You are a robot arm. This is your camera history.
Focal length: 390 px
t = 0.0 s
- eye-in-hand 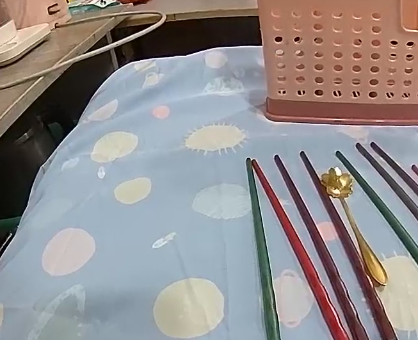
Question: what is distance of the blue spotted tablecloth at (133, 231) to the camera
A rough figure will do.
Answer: 30 centimetres

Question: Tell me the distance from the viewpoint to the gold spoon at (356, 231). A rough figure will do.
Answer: 28 centimetres

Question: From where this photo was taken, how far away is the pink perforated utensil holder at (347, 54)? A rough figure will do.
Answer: 36 centimetres

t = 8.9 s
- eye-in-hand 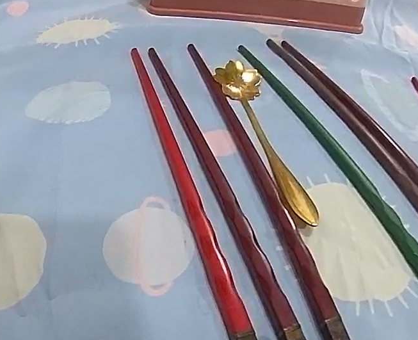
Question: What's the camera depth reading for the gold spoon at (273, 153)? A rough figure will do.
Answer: 19 centimetres

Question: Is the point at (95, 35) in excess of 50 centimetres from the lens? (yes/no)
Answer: no

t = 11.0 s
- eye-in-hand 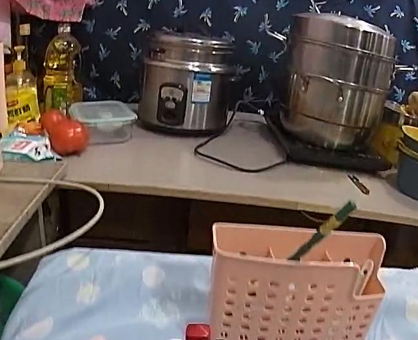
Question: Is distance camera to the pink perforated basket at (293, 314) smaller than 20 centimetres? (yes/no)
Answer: no

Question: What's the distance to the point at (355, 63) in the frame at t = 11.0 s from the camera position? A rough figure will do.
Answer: 85 centimetres

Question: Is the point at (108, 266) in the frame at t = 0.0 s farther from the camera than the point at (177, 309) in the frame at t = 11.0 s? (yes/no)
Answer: no

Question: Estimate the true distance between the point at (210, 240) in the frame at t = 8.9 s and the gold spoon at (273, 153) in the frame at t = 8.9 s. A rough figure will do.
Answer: 6 centimetres

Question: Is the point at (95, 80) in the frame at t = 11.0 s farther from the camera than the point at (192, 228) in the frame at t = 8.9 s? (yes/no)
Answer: yes

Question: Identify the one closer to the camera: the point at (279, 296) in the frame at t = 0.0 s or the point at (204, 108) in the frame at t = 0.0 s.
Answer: the point at (279, 296) in the frame at t = 0.0 s

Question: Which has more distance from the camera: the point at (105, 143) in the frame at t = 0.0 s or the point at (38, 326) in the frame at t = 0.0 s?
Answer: the point at (105, 143) in the frame at t = 0.0 s

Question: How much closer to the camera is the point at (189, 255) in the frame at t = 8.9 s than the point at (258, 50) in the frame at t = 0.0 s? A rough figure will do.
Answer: 37 centimetres

